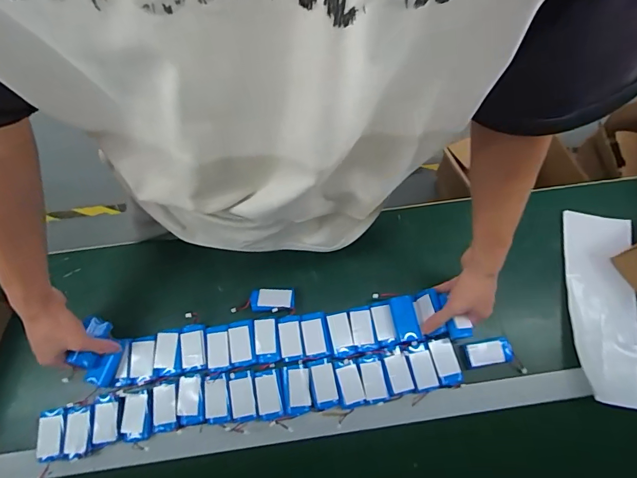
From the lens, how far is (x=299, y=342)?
1.993ft

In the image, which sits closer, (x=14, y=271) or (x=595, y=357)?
(x=14, y=271)

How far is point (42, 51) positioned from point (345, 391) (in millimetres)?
512

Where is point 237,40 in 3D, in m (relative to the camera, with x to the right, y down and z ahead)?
(-0.046, -0.113, 0.231)

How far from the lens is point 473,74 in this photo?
29.3 cm

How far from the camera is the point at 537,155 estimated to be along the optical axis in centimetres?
40.8

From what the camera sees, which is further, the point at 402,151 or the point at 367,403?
the point at 367,403

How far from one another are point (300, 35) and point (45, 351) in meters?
0.525

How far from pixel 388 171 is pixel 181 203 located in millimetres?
213

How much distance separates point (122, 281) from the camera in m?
0.663

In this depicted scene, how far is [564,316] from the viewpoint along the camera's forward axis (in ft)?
2.056

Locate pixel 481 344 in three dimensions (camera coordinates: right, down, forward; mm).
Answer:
(238, 153, 593)

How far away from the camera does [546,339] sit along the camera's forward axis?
64.2cm

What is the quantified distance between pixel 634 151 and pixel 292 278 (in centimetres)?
116.3

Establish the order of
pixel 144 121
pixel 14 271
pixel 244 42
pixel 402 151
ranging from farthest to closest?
pixel 14 271 → pixel 402 151 → pixel 144 121 → pixel 244 42

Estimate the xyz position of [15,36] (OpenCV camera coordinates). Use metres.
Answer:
(-0.185, -0.123, 0.248)

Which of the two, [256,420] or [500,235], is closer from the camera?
[500,235]

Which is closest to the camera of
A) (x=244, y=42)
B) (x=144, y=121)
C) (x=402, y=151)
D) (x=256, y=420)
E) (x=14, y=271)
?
(x=244, y=42)

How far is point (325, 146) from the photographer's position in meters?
0.309

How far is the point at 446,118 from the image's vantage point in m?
0.337

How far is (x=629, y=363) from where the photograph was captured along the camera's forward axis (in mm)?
599

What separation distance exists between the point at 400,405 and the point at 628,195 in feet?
1.786
